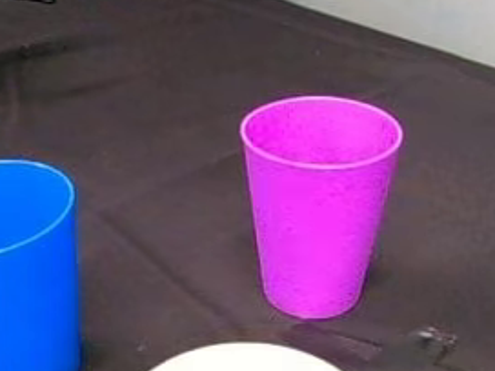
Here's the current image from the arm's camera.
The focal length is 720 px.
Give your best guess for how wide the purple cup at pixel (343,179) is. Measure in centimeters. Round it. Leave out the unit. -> 5
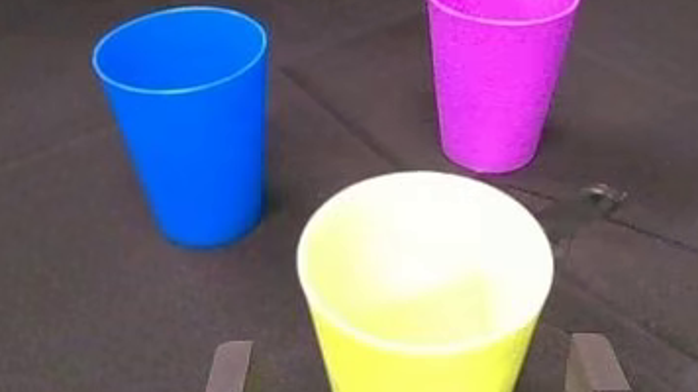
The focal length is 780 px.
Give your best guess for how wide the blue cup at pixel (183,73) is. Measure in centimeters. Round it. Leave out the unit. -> 5
